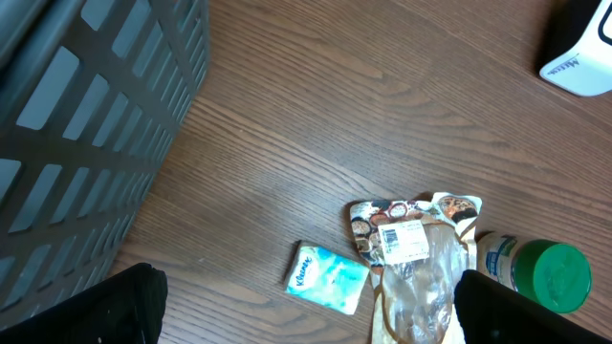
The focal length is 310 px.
The object referred to as the glossy teal tissue pack is roughly 7.5 centimetres long.
Of the grey basket and the green-lidded jar, the lower depth value goes to the grey basket.
The distance between the lens and the glossy teal tissue pack is 30.9 centimetres.
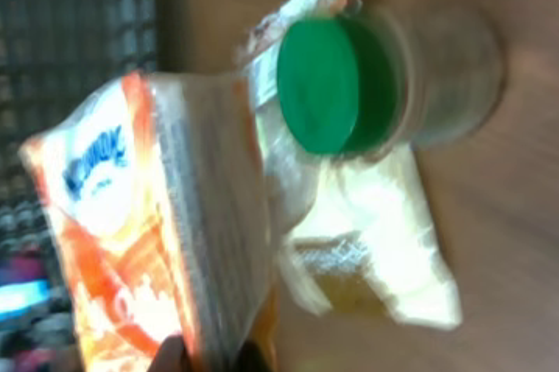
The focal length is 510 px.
The object referred to as the green-lidded jar @ (x=388, y=81) is roughly 10.3 centimetres long.
The distance between the lens and the green-lidded jar @ (x=388, y=81) is 20.5 centimetres.
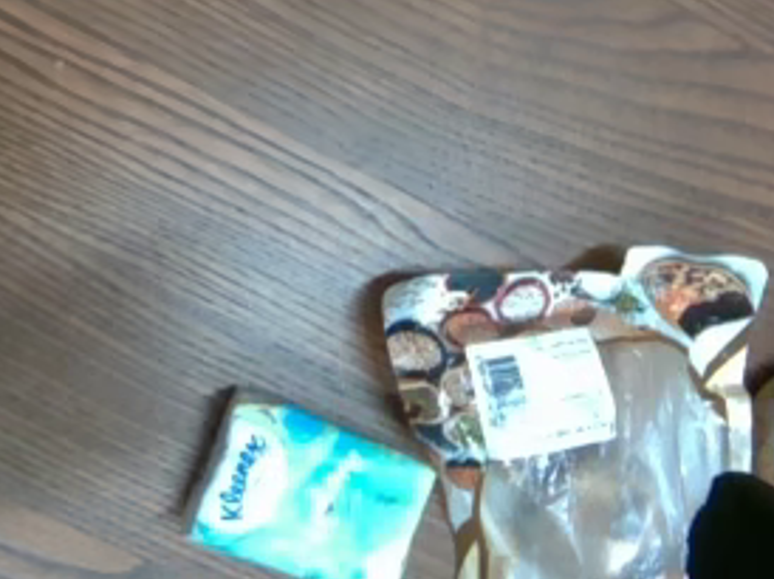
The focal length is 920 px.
The distance between the lens and the glossy teal tissue pack is 31.0 centimetres.
